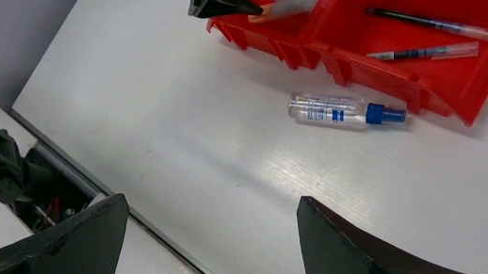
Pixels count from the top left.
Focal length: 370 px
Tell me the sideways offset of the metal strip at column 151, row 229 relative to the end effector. left: 0.098 metres
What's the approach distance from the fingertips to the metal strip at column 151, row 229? 0.171 metres
